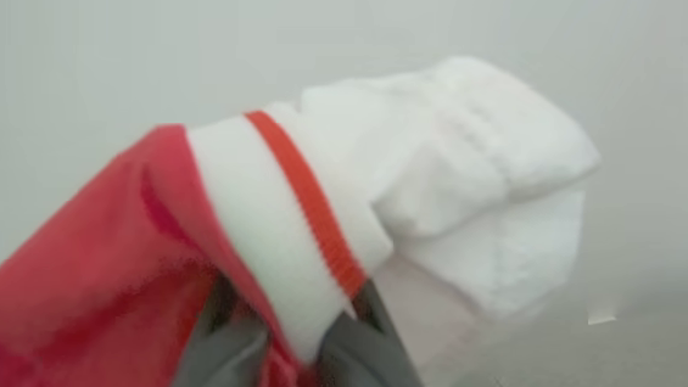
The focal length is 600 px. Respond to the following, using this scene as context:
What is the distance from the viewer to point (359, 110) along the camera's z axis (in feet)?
0.32

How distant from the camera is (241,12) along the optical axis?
1.815 ft

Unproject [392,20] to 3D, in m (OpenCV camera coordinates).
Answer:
(0.051, -0.186, 0.646)

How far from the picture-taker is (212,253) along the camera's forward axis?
8.4 cm

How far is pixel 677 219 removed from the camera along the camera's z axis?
3.640ft

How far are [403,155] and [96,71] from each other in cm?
47.5

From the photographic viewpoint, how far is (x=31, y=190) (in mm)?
505

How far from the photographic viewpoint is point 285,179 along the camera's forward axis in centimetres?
8.5

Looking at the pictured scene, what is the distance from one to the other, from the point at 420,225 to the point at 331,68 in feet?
1.79

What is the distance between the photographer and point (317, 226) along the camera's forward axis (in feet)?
0.27

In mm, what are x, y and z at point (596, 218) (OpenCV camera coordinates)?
(390, 39, 965)

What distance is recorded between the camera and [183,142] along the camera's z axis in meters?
0.09

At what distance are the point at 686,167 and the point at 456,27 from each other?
599 mm

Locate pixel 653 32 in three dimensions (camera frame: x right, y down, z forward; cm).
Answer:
(43.5, -22.9, 88.1)

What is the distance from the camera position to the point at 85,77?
49.7 cm

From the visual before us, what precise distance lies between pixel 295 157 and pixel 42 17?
46.7cm
